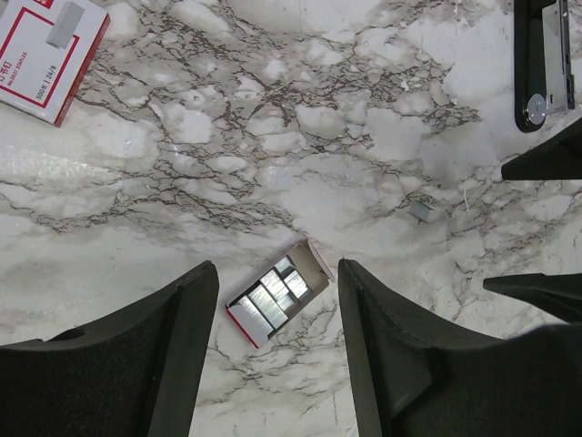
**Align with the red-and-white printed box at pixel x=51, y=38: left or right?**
left

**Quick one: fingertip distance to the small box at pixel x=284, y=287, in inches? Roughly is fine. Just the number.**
4

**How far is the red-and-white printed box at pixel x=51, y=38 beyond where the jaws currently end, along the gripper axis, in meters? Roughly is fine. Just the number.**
0.11

